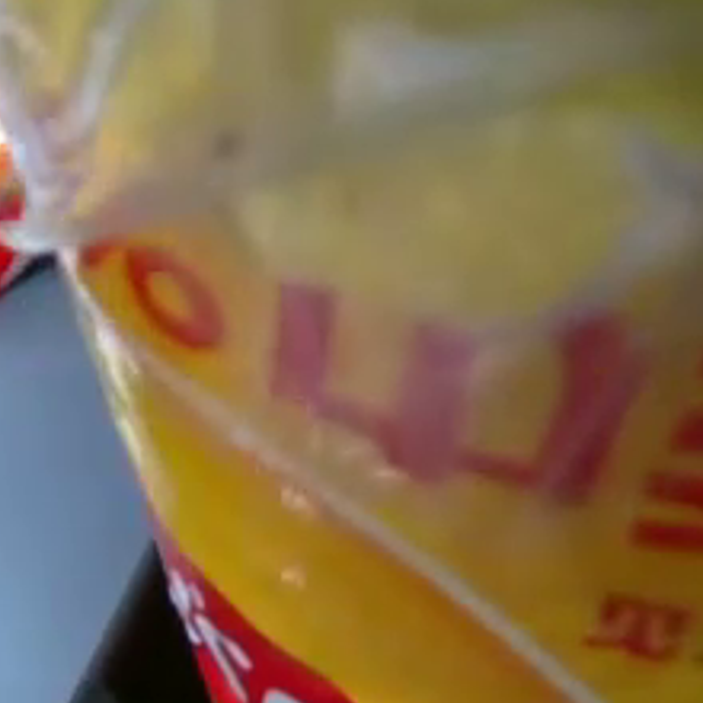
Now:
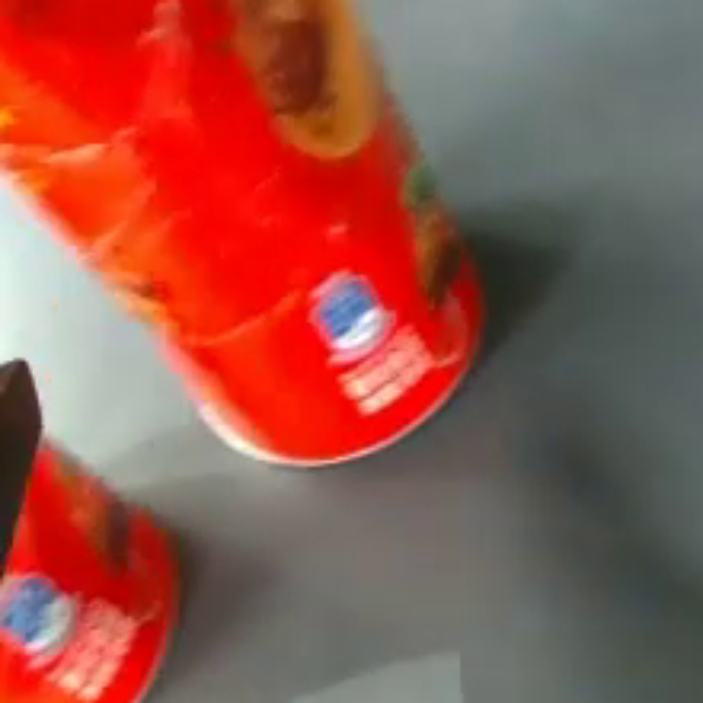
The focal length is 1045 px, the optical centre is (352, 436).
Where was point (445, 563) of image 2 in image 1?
out of view
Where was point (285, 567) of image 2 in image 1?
out of view
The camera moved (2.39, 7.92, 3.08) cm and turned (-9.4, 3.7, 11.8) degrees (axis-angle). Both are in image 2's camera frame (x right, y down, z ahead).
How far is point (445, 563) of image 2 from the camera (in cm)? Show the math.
Same point in image 1: out of view, so can't triangulate
Depth ≈ 20.2 cm
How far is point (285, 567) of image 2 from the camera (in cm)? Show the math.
Same point in image 1: out of view, so can't triangulate
Depth ≈ 21.4 cm
